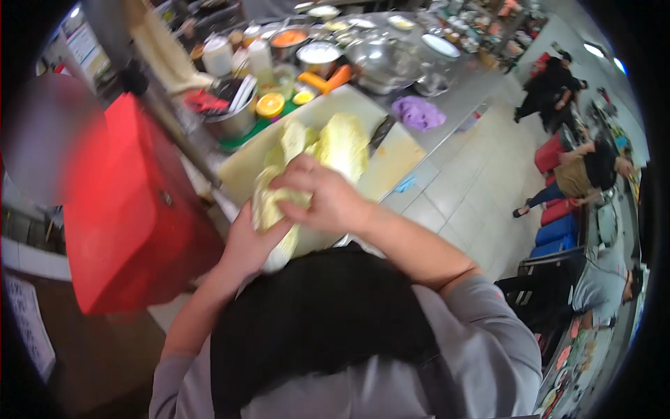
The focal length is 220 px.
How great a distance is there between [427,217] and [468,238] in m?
0.408

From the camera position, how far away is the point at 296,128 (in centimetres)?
46.5

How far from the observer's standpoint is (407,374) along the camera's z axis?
136 millimetres

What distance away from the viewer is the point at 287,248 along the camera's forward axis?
34.1 cm

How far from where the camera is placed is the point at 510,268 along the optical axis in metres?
1.339

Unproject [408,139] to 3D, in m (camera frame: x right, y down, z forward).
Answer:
(0.255, -0.236, 0.609)

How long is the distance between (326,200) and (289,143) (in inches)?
9.27

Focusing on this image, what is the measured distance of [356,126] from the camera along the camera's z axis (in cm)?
46.3

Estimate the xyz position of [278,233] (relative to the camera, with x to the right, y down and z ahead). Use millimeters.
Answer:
(-72, 28, 309)

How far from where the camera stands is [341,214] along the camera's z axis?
10.82 inches

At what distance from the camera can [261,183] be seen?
316 millimetres

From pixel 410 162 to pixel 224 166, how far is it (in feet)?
1.762

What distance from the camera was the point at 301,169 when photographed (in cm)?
28.8

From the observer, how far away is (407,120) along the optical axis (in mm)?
607

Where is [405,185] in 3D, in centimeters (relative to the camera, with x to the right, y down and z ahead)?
(42.8, -15.7, 110.8)
